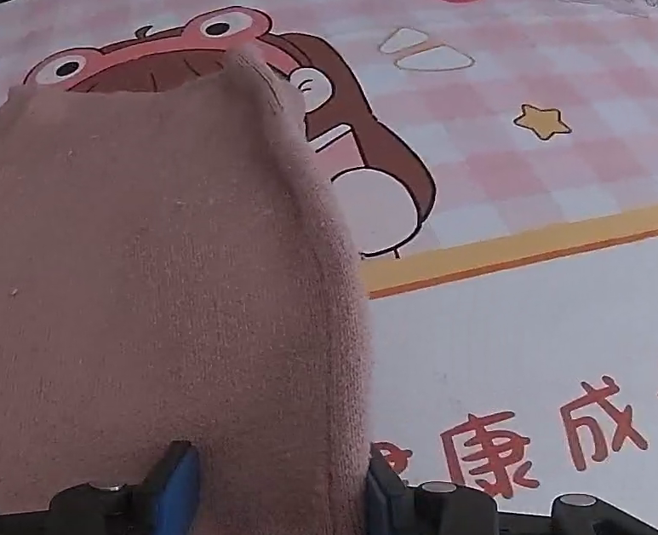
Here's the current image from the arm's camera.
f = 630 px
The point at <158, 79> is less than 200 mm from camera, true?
no
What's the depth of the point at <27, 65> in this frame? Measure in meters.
0.327 m
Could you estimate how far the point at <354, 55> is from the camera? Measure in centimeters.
30.5 cm
